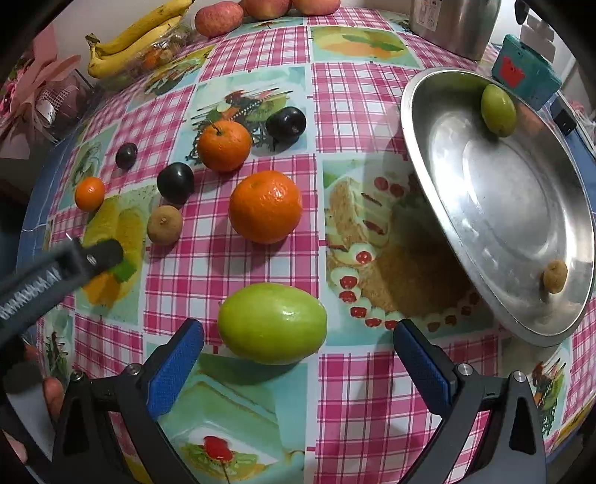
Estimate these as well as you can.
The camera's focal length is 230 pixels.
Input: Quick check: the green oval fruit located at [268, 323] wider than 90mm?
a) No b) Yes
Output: a
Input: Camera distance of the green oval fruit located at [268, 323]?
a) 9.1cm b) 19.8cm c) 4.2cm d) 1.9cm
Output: a
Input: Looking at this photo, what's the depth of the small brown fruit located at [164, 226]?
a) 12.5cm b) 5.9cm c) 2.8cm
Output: a
